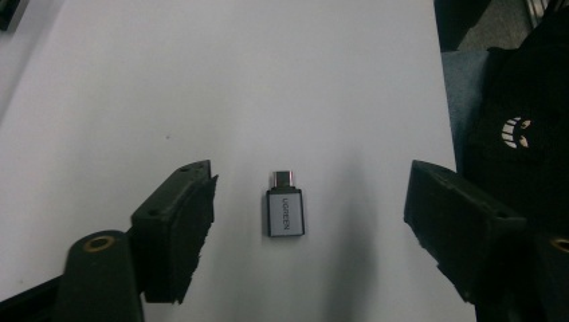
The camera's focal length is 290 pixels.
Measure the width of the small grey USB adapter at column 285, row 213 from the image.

1.4 centimeters

